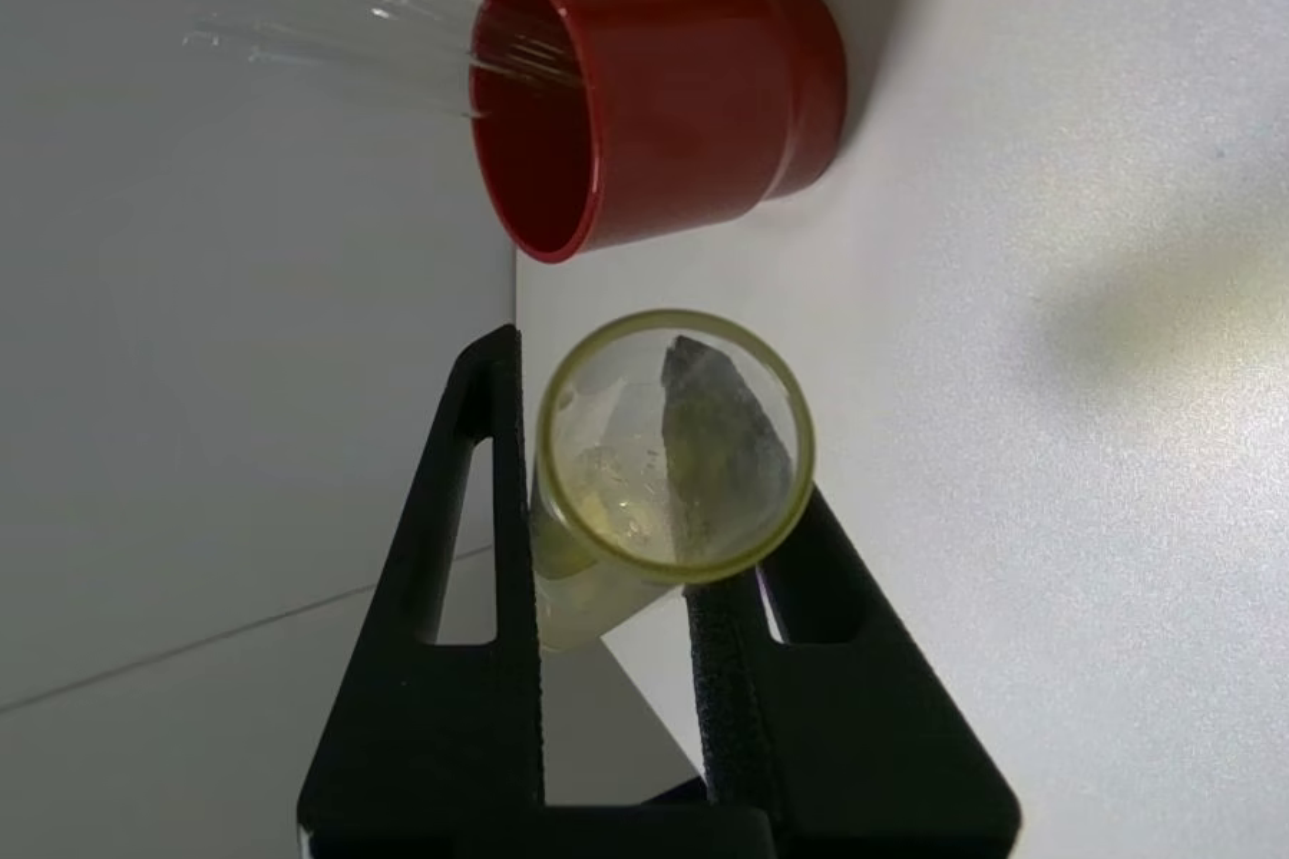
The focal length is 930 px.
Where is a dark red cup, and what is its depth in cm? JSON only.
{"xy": [631, 157], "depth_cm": 24.2}
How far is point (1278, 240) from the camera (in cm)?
17.9
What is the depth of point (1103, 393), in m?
0.219
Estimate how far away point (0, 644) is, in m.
0.501
